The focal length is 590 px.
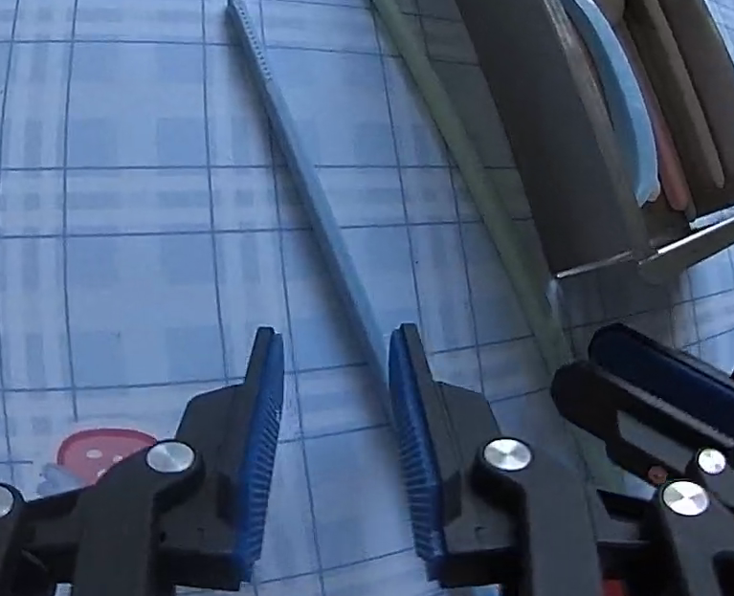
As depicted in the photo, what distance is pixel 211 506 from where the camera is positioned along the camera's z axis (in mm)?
78

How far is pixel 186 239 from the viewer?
0.428 ft

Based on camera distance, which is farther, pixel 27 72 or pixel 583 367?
pixel 583 367

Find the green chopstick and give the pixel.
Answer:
(414,48)

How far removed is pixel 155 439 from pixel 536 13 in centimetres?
14.3

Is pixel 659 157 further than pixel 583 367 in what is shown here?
Yes

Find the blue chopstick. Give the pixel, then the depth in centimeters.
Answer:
(298, 162), 14.1 centimeters

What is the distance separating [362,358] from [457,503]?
0.070 metres

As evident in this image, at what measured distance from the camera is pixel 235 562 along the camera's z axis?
2.79 inches

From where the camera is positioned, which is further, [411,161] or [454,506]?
[411,161]

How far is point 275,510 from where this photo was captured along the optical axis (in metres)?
0.131

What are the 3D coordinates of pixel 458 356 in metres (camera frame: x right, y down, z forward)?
(0.024, 0.016, 0.155)

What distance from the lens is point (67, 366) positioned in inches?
4.58

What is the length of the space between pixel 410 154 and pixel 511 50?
44mm

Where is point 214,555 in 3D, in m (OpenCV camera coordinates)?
(-0.019, 0.034, 0.070)

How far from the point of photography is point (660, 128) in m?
0.195

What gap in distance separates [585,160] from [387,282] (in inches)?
2.39

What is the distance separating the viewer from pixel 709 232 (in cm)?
14.7

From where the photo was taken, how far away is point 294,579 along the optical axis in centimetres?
13.0
